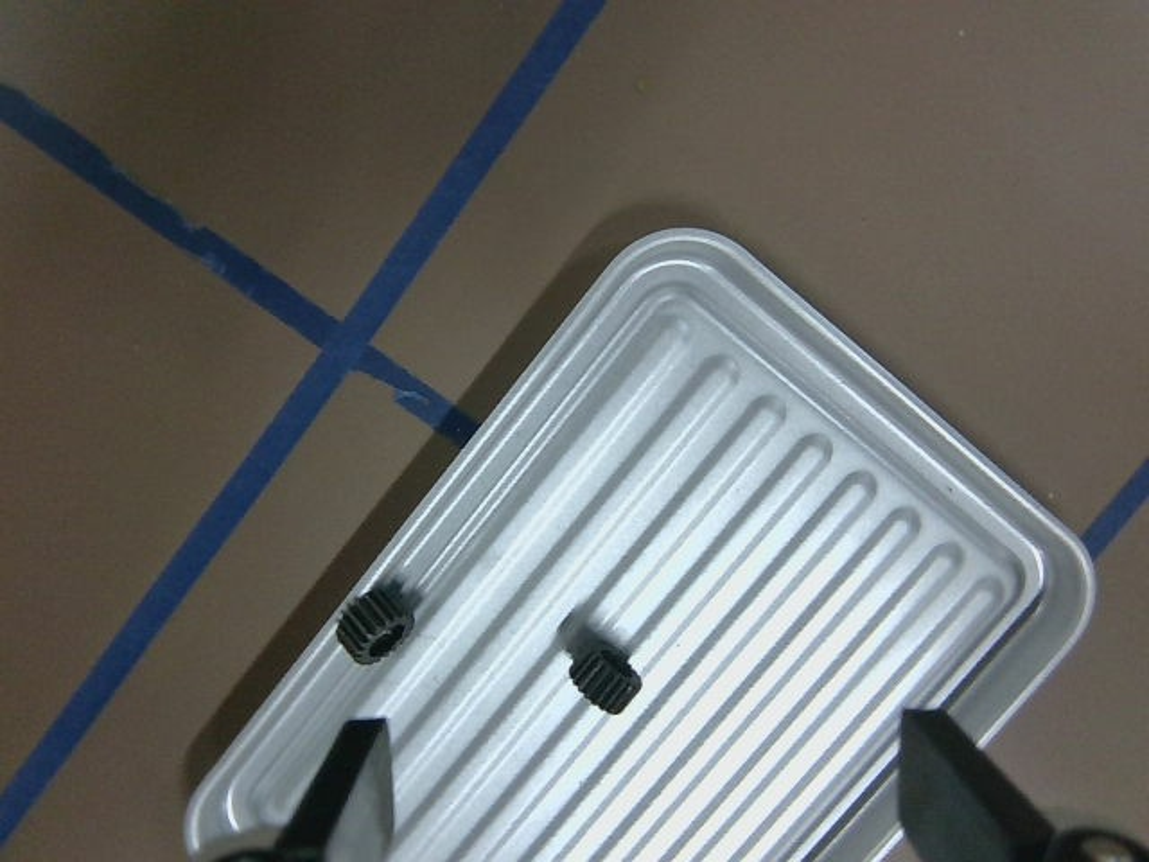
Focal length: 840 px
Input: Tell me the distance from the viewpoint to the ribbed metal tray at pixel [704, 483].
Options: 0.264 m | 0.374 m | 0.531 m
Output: 0.264 m
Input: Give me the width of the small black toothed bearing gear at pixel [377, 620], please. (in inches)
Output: 0.8 in.
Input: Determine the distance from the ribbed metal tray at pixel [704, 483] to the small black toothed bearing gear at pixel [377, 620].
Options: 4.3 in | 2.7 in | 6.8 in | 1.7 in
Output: 4.3 in
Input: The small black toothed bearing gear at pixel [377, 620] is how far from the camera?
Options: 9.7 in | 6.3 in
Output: 9.7 in
